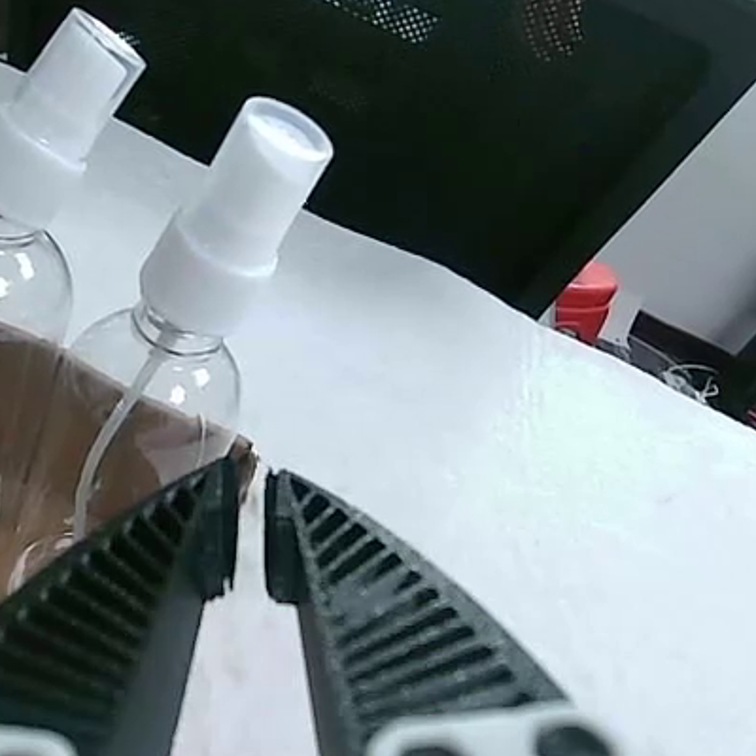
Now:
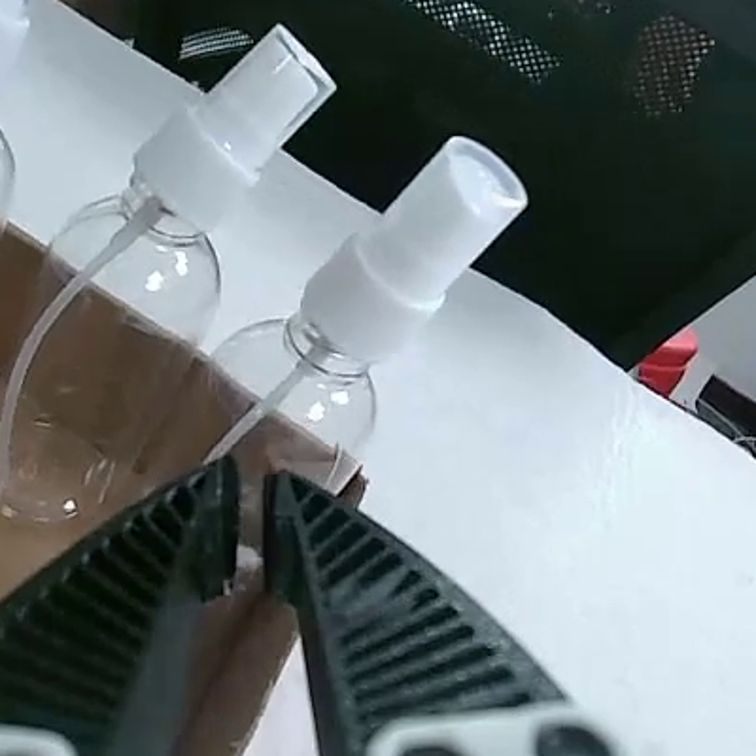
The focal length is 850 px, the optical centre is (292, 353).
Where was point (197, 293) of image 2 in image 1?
[48, 292]
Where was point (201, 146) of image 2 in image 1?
[17, 144]
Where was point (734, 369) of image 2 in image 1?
[659, 301]
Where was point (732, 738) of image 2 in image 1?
[664, 652]
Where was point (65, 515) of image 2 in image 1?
out of view
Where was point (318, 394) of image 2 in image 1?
[176, 376]
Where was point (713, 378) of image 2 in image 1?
[640, 313]
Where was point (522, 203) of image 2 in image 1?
[328, 155]
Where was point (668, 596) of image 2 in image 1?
[589, 526]
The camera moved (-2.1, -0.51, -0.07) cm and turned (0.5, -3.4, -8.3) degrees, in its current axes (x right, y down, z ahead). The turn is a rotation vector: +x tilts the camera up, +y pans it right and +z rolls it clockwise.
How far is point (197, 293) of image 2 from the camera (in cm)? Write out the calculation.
Match in image 1: (48, 292)
Lens distortion: small
Without the rotation = (48, 292) rotated by (-0.5, 3.4, 8.3) degrees = (112, 270)
Disparity in x = 112 - 197 = -85 px
Pixels from centre = 112 - 292 = -180 px
Depth = (focal length * move right - pixels from centre * move ahead) / disparity = (850 * (-2.1) - (-180) * (-0.07)) / (-85) = (-1785 - 12.6) / (-85) = -1797.6 / (-85) = 21.1 cm
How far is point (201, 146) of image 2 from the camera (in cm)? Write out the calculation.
Match in image 1: (17, 144)
Lens distortion: small
Without the rotation = (17, 144) rotated by (-0.5, 3.4, 8.3) degrees = (104, 122)
Disparity in x = 104 - 201 = -97 px
Pixels from centre = 104 - 292 = -188 px
Depth = (focal length * move right - pixels from centre * move ahead) / disparity = (850 * (-2.1) - (-188) * (-0.07)) / (-97) = (-1785 - 13.16) / (-97) = -1798.16 / (-97) = 18.5 cm
